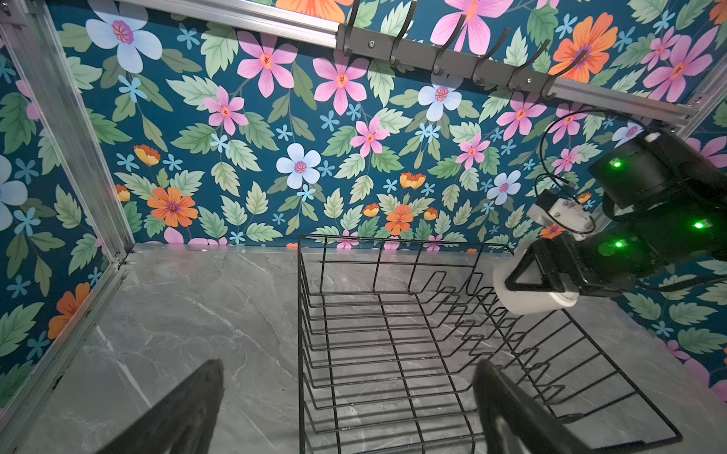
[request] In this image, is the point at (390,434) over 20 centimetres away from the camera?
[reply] Yes.
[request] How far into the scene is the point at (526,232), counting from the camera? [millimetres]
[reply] About 730 millimetres from the camera.
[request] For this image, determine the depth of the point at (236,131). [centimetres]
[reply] Depth: 45.3 centimetres.
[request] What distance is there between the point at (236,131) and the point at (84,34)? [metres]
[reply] About 0.214 metres.
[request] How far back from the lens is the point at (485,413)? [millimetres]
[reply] Approximately 86 millimetres.
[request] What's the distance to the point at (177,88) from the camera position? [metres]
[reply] 0.402 metres or so.
